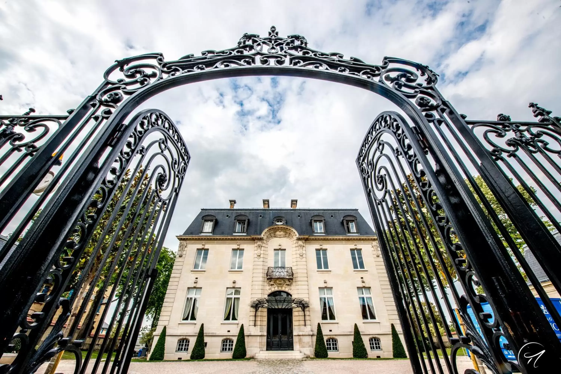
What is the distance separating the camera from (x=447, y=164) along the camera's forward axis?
163 centimetres

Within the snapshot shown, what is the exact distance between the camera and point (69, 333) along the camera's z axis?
134cm

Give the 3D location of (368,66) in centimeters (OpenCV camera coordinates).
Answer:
(92, -127, 256)

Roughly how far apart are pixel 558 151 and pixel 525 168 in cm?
54

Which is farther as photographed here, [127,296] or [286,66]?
[286,66]

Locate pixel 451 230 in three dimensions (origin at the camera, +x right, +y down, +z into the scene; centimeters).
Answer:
(122, 31, 174)

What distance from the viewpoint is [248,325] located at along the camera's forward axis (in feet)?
43.7

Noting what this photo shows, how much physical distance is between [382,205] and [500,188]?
1031 millimetres

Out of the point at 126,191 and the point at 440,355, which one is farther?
the point at 440,355

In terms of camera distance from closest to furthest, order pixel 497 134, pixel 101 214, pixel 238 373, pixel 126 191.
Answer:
1. pixel 101 214
2. pixel 126 191
3. pixel 497 134
4. pixel 238 373

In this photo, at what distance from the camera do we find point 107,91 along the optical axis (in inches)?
85.0

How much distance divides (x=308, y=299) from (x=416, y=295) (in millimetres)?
13349

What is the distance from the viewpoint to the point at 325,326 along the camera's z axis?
13.2 m

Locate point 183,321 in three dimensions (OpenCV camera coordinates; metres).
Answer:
(-5.29, 7.41, 13.37)

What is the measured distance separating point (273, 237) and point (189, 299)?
20.4 ft

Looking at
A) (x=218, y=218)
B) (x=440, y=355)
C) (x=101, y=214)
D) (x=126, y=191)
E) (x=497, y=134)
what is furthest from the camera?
(x=218, y=218)

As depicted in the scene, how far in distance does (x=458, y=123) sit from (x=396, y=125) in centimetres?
47

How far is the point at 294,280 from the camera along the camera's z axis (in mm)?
14766

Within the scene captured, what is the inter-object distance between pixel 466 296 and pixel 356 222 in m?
16.8

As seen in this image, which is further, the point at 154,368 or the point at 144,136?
the point at 154,368

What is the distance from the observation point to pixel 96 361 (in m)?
1.64

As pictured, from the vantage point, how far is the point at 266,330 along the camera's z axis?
13367mm

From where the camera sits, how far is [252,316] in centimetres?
1353
